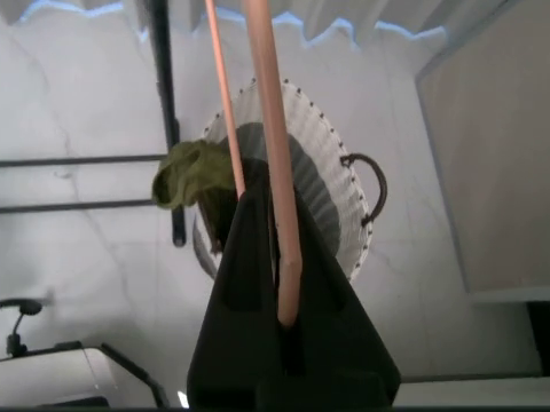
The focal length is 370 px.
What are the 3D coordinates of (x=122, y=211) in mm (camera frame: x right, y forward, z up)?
(-460, 1069, -15)

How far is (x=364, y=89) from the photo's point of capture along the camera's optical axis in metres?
1.35

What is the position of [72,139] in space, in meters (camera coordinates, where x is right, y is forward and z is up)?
(-0.627, 1.085, 0.208)

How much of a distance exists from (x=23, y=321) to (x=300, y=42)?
1.26 m

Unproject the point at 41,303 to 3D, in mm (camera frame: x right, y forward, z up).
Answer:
(-649, 962, -273)

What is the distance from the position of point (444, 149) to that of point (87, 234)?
1.17 meters

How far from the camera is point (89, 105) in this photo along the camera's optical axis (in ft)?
3.67

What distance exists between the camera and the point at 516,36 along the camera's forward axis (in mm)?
1071

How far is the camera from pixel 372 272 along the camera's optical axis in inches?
47.25

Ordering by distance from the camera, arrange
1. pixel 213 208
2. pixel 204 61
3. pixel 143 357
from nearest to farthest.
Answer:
pixel 213 208, pixel 143 357, pixel 204 61

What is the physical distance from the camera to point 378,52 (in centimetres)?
140.4

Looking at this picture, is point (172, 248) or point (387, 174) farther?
point (387, 174)

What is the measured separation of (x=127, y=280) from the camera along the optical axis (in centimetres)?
103.1

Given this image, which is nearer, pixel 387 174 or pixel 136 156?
pixel 136 156

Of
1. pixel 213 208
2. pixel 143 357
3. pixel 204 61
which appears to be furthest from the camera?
pixel 204 61

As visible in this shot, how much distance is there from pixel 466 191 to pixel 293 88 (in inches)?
28.99

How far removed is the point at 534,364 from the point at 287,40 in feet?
4.41

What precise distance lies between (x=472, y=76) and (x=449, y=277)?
634 mm

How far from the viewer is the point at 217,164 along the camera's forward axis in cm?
59.6

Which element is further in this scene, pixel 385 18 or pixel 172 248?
pixel 385 18

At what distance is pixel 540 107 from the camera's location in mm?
1011

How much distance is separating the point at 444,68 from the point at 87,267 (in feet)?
4.28

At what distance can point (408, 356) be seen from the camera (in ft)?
3.85
